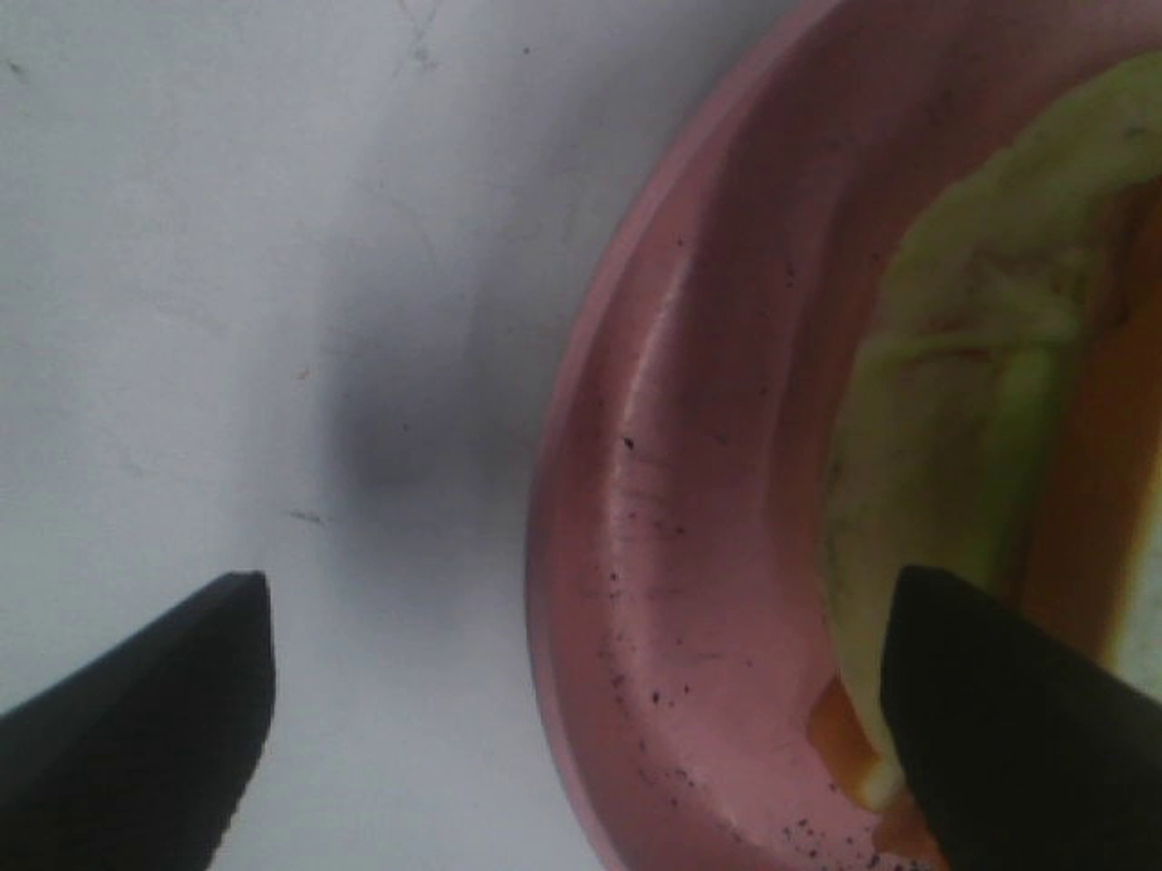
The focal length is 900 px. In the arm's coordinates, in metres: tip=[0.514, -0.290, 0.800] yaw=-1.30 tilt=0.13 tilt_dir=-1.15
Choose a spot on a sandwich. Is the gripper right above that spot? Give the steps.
Sandwich: at (963, 398)
Going straight down, the gripper lands at: (546, 501)
Gap right in the image: about 0.060 m
Gap up in the image: about 0.025 m
Image right, in the arm's axes = (cos(yaw), sin(yaw)) = (cos(-1.30), sin(-1.30)) = (0.267, -0.964)
Image up, in the arm's axes = (-sin(yaw), cos(yaw)) = (0.964, 0.267)
Move = gap right * image right + gap up * image up = 0.060 * (0.267, -0.964) + 0.025 * (0.964, 0.267) = (0.040, -0.051) m
Target = tip + move = (0.514, -0.290) + (0.040, -0.051) = (0.554, -0.341) m
Distance to move = sqrt(0.040^2 + (-0.051)^2) = 0.065 m
Lined up (within 0.02 m)? 0.065 >= 0.02, so no
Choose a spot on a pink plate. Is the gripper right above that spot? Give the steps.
Pink plate: at (672, 543)
Going straight down, the gripper lands at: (546, 501)
Gap right in the image: about 0.023 m
Gap up in the image: about -0.010 m
Image right, in the arm's axes = (cos(yaw), sin(yaw)) = (cos(-1.30), sin(-1.30)) = (0.267, -0.964)
Image up, in the arm's axes = (-sin(yaw), cos(yaw)) = (0.964, 0.267)
Move = gap right * image right + gap up * image up = 0.023 * (0.267, -0.964) + (-0.010) * (0.964, 0.267) = (-0.003, -0.025) m
Target = tip + move = (0.514, -0.290) + (-0.003, -0.025) = (0.511, -0.315) m
Distance to move = sqrt((-0.003)^2 + (-0.025)^2) = 0.025 m
Lined up (within 0.02 m)? 0.025 >= 0.02, so no
